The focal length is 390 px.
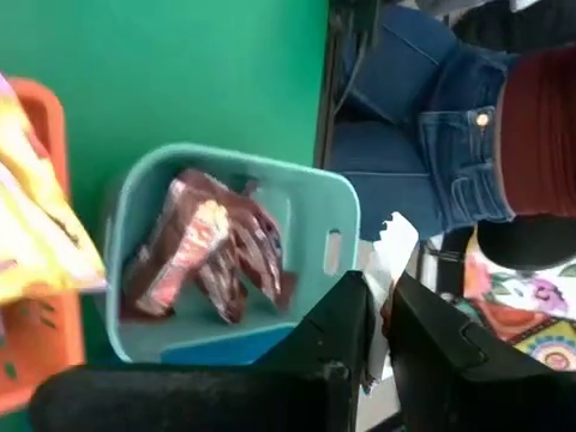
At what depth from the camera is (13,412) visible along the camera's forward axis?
7.84 inches

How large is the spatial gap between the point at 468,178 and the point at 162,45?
43.7 centimetres

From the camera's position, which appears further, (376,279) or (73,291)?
(73,291)

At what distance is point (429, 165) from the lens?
53.8 cm

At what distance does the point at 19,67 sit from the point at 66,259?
4.12 inches

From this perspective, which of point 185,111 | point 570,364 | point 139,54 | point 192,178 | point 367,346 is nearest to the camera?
point 367,346

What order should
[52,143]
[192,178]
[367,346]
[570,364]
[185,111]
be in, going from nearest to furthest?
[367,346] → [52,143] → [192,178] → [185,111] → [570,364]

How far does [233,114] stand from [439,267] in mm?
1964

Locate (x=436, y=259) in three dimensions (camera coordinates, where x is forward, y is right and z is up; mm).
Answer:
(2008, 796, -235)

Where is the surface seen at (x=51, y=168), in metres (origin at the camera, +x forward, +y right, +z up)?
(0.131, -0.075, 0.015)

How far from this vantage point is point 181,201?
0.631 ft

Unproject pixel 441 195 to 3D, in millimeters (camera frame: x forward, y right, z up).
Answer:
(540, 221, 30)

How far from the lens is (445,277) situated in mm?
1969

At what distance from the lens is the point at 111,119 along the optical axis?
21.3 centimetres

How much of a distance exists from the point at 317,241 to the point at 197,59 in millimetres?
142

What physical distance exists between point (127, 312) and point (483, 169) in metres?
0.474

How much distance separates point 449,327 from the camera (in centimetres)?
6.6

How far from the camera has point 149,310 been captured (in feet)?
0.682

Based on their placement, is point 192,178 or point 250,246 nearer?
point 192,178

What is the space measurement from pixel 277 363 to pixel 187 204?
146 mm

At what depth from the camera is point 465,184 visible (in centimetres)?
52.4

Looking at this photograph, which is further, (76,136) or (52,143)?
(76,136)

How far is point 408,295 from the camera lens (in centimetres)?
8.1
